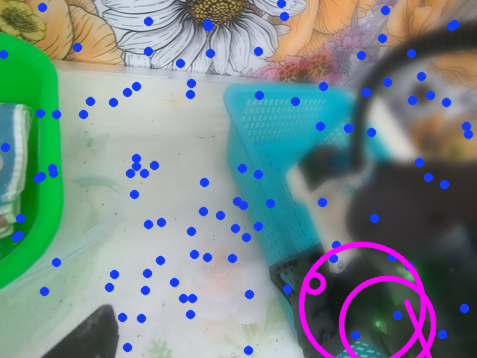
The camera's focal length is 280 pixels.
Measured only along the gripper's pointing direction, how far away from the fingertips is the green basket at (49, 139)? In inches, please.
7.3 in
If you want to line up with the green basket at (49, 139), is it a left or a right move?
left
